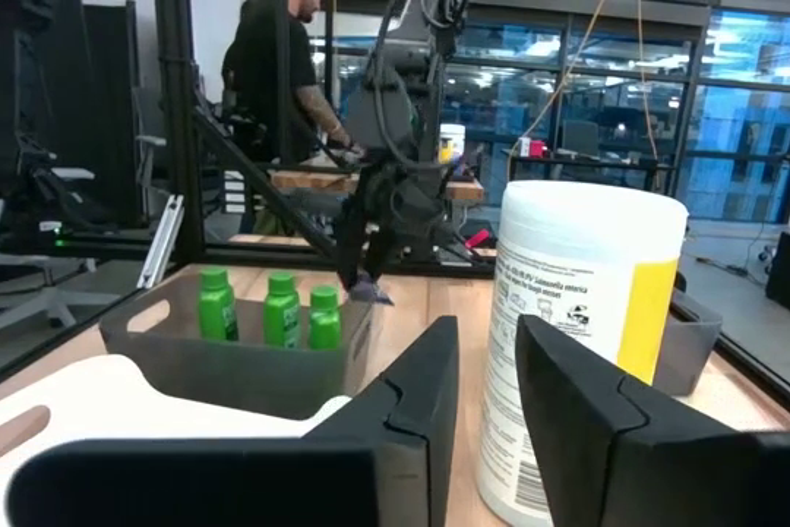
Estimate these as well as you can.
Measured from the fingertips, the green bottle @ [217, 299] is 38.5 cm away.
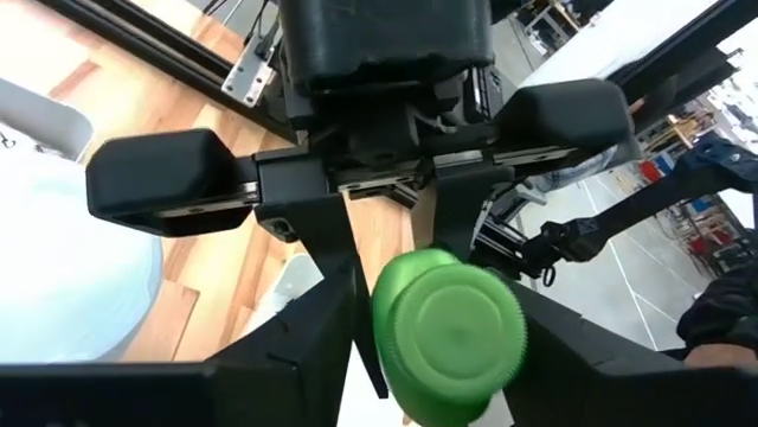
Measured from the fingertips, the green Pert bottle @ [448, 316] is 4.2 cm away.
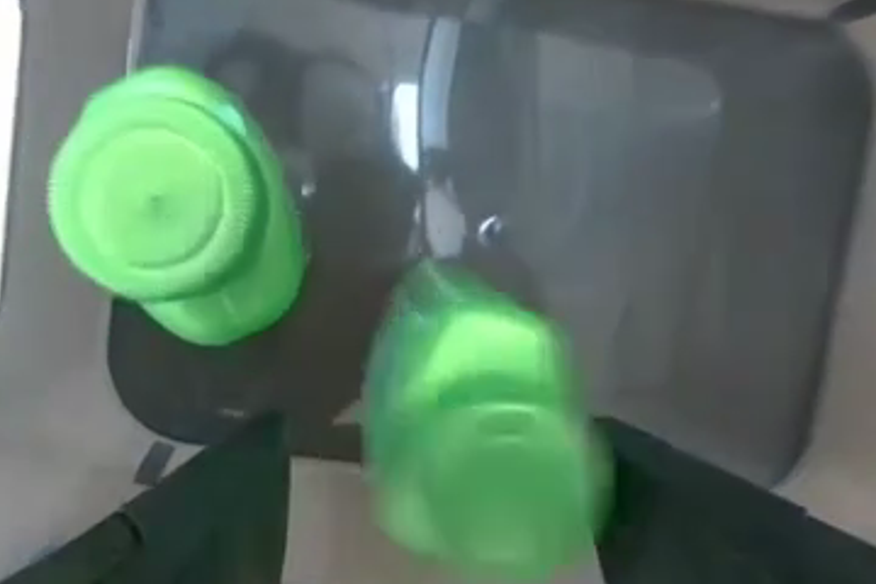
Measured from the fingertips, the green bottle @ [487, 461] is 2.0 cm away.
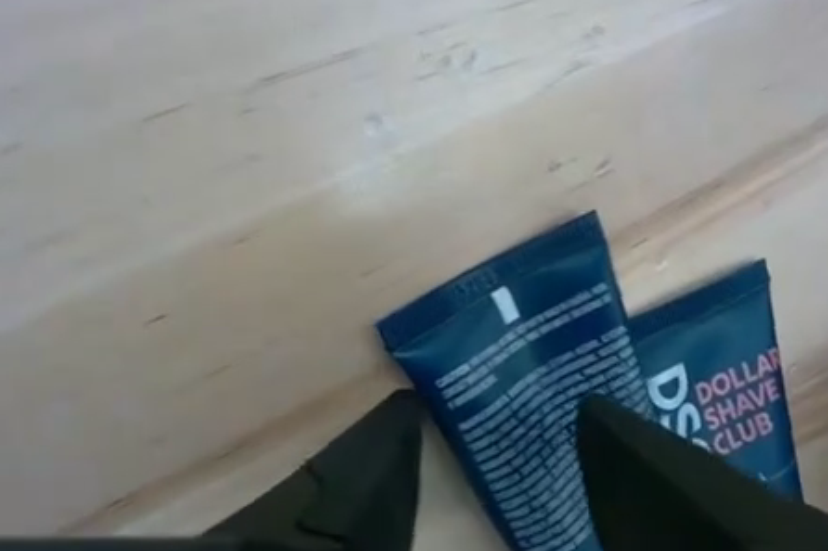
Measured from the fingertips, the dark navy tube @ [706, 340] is 3.8 cm away.
